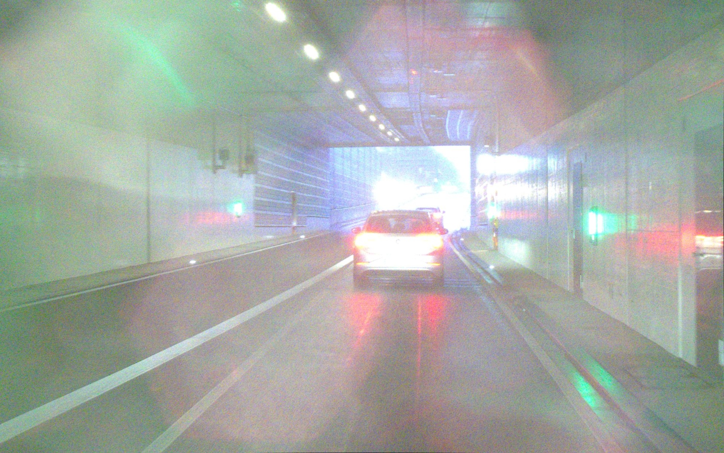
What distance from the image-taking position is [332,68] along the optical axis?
32854 millimetres

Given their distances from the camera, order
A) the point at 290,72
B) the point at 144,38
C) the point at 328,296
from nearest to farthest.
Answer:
the point at 328,296 < the point at 144,38 < the point at 290,72

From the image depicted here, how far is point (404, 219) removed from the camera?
23357mm

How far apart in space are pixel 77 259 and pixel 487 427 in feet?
54.8

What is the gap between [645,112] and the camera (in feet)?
50.9

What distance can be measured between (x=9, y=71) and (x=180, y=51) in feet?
27.7

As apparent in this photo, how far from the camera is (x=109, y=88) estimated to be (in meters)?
26.9

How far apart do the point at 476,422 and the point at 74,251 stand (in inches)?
649

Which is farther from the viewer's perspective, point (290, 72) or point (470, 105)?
point (470, 105)

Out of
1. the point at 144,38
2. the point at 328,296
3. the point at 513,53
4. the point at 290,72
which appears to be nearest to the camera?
the point at 328,296

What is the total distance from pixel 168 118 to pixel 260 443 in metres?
24.7

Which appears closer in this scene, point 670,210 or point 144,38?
point 670,210

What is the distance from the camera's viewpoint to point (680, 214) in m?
13.2

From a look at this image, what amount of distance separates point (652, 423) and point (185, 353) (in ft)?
18.1

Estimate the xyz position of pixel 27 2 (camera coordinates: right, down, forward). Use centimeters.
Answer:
(-562, -368, 2184)

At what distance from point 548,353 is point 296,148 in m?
44.0

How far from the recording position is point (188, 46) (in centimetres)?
2852

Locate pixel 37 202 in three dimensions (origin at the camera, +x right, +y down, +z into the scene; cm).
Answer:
(-560, -34, 2250)

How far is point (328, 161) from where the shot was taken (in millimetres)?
68877

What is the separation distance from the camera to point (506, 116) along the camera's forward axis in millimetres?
41549

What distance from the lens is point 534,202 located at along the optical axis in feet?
105

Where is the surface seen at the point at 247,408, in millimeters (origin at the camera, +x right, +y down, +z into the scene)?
(-836, 1384, 9641)

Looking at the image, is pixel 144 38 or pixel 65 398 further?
pixel 144 38
